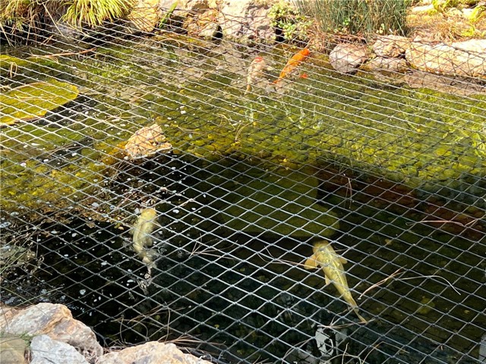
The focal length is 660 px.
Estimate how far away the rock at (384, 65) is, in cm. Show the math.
Endpoints: (364, 64), (408, 66)
True span ≈ 37.4 cm
Apparent span = √((408 - 364)² + (66 - 64)²) = 44 px
Depth = focal length × true span / apparent span = 660 × 37.4 / 44 = 561.0 cm
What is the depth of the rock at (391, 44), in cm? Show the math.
Endpoints: (371, 46), (407, 47)
True span ≈ 30.5 cm
Apparent span = √((407 - 371)² + (47 - 46)²) = 36 px
Depth = focal length × true span / apparent span = 660 × 30.5 / 36 = 559.2 cm
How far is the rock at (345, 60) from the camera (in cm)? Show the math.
Endpoints: (328, 58), (367, 58)
True span ≈ 33.2 cm
Apparent span = 367 - 328 = 39 px
Depth = focal length × true span / apparent span = 660 × 33.2 / 39 = 561.8 cm
